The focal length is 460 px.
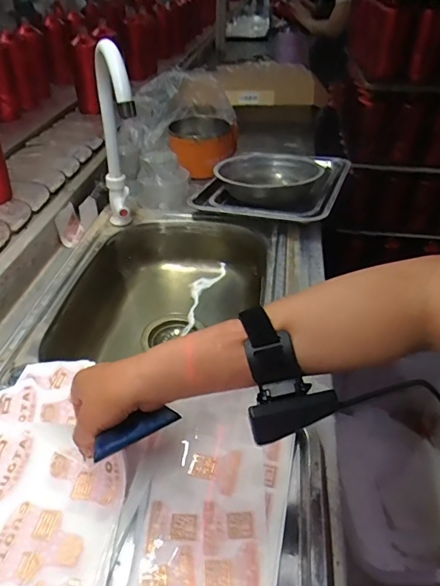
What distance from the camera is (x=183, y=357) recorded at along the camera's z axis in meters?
0.363

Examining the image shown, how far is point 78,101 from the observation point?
1.300m

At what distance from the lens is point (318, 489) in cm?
41.1

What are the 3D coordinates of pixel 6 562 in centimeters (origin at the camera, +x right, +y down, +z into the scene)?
(-17.8, 22.5, 38.0)

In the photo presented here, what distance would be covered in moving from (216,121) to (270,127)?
0.389 m

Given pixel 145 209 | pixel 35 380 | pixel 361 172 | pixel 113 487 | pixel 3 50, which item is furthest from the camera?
pixel 361 172

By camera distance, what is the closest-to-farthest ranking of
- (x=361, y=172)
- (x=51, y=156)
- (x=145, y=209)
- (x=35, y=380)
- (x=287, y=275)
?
1. (x=35, y=380)
2. (x=287, y=275)
3. (x=145, y=209)
4. (x=51, y=156)
5. (x=361, y=172)

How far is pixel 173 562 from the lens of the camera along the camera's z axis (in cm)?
37.8

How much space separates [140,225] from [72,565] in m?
0.582

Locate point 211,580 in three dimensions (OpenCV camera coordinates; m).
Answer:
(-0.007, 0.230, 0.366)

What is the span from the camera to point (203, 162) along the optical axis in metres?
0.953

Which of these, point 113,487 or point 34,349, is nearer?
point 113,487

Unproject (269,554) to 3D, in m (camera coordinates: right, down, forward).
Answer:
(0.041, 0.218, 0.379)

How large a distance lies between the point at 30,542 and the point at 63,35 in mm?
1632

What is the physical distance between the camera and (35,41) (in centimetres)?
130.1

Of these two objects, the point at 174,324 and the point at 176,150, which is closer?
the point at 174,324

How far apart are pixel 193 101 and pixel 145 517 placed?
2.930 ft

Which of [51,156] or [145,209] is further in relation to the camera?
[51,156]

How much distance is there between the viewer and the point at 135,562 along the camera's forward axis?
0.381 meters

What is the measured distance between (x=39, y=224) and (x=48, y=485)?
494mm

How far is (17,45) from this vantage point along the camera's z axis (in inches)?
49.05

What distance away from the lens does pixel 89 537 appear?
0.395 m

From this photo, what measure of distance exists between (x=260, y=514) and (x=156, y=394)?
0.488 feet
